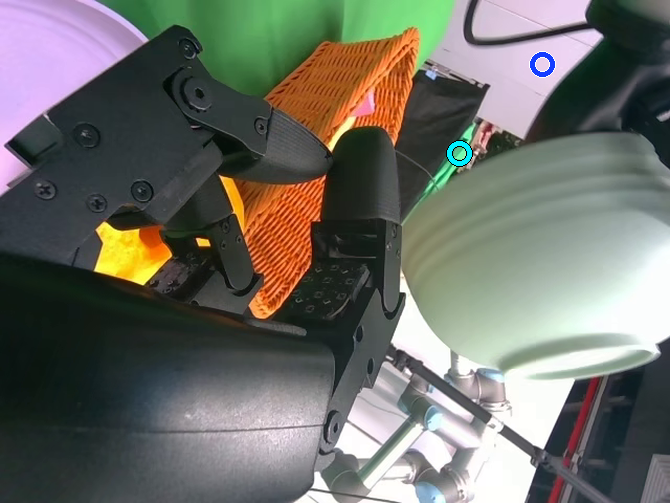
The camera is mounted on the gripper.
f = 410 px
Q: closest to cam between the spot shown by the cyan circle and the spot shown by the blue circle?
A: The spot shown by the cyan circle is closer to the camera.
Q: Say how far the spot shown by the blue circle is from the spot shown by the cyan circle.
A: My estimate is 145 cm.
